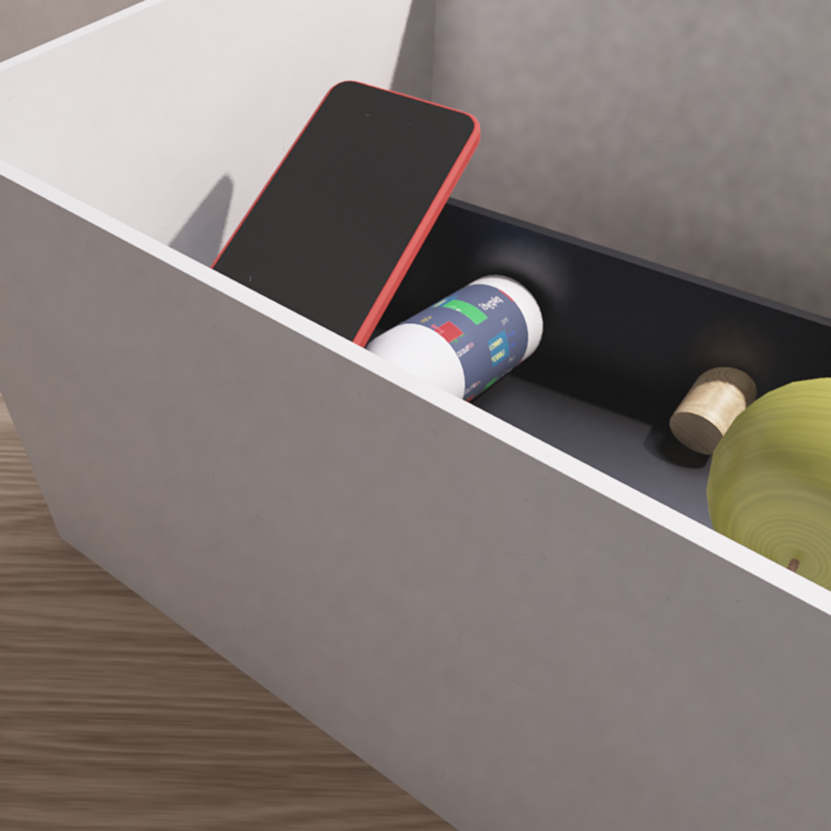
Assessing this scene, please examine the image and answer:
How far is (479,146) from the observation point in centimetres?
53.6

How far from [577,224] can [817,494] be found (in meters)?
0.31

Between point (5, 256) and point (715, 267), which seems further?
point (715, 267)

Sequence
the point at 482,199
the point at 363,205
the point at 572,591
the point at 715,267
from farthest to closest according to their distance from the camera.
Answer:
1. the point at 482,199
2. the point at 715,267
3. the point at 363,205
4. the point at 572,591

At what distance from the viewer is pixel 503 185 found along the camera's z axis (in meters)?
0.54

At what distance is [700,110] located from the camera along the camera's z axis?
1.460 ft

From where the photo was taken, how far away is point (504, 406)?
1.482 ft

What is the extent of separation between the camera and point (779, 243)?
1.511 ft

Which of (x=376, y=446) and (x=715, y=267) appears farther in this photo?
(x=715, y=267)

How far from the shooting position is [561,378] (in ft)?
1.55

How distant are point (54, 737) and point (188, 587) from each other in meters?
0.08

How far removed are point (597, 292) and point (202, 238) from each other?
18.6 centimetres

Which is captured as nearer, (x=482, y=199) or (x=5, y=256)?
(x=5, y=256)

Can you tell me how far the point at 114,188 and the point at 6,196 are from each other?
0.10 metres

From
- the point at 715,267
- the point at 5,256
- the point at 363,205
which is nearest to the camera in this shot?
the point at 5,256

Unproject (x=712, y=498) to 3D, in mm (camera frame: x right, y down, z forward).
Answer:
(89, 25, 279)

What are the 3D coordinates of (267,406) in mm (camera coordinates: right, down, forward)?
(-40, -2, 253)

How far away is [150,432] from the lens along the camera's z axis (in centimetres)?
30.9

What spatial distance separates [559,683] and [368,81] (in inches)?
13.42

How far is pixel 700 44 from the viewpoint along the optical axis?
1.399 feet

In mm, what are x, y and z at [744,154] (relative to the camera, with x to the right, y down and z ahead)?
(157, -124, 445)

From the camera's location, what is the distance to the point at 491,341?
16.32 inches

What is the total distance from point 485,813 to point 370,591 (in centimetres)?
10.9
